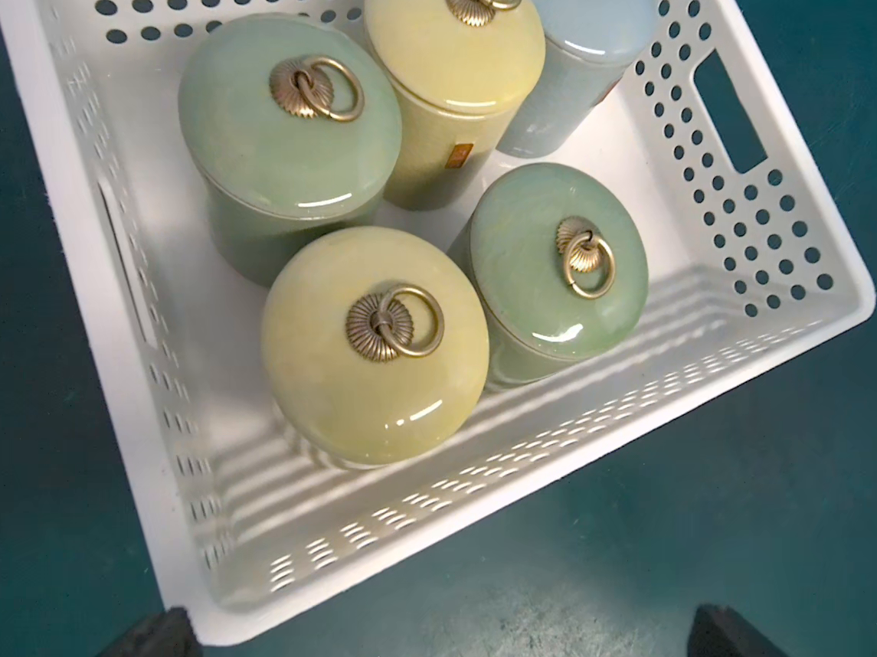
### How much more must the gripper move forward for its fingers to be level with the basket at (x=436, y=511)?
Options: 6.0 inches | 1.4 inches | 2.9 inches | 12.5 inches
2.9 inches

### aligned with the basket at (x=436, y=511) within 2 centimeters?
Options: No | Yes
No

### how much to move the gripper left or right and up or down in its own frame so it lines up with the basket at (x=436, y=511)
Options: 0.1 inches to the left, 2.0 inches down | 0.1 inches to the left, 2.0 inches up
0.1 inches to the left, 2.0 inches down

